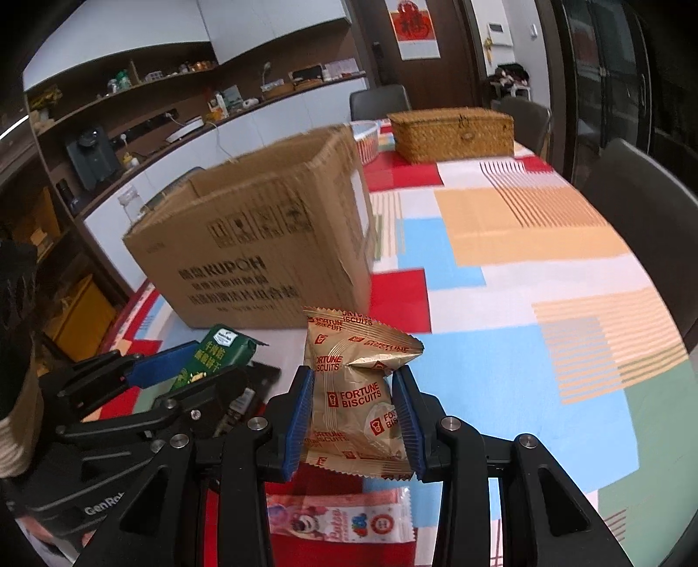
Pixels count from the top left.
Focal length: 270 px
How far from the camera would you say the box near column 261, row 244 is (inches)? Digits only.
7.1

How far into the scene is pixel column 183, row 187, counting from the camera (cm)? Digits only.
28.3

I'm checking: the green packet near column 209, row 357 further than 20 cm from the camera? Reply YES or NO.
NO

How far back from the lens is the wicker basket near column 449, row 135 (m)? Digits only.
0.432

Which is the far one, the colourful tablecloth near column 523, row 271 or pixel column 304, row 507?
colourful tablecloth near column 523, row 271

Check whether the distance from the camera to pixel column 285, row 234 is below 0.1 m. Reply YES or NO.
NO

